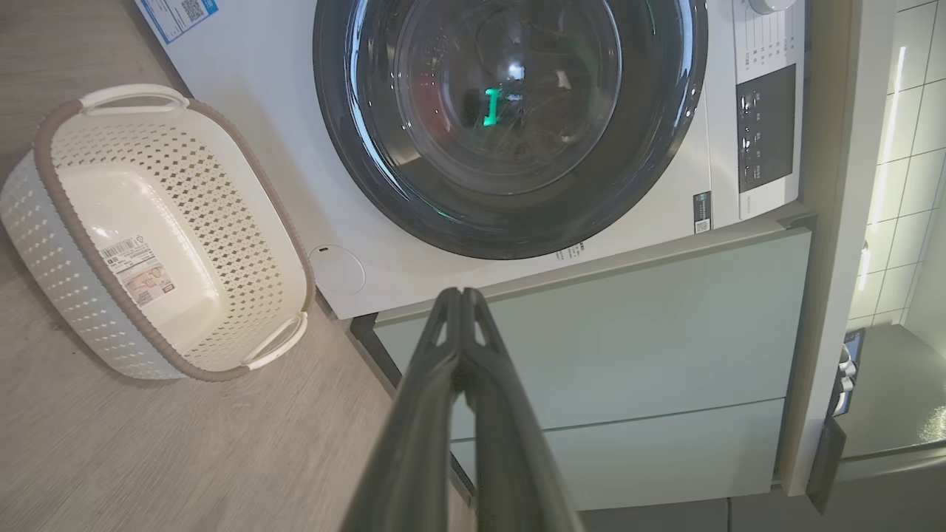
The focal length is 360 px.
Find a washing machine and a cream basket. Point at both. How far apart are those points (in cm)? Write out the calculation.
Washing machine: at (497, 141), depth ≈ 53.7 cm
Cream basket: at (143, 215), depth ≈ 45.9 cm
Gap across the image ≈ 48.1 cm
Depth gap = 53.7 - 45.9 = 7.8 cm
Distance = √(gap across the image² + depth gap²) = √(48.1² + 7.8²) = 48.7 cm
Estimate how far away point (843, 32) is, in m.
0.40
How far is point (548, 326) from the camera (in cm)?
69.0
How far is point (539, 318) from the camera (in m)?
0.68
